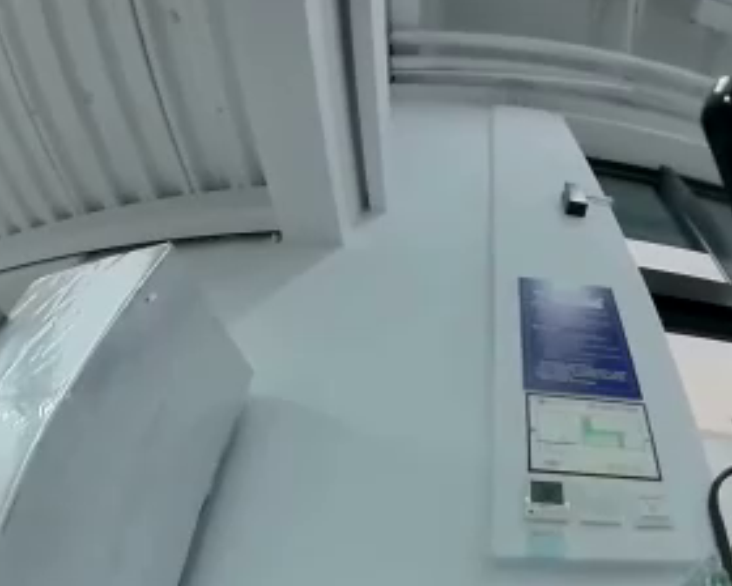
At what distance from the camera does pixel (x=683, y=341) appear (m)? 1.42 m
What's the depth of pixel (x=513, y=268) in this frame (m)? 1.25 m
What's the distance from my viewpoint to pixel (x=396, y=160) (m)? 2.15 m
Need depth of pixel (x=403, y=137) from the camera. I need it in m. 2.48 m
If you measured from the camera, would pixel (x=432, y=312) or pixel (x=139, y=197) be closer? pixel (x=432, y=312)
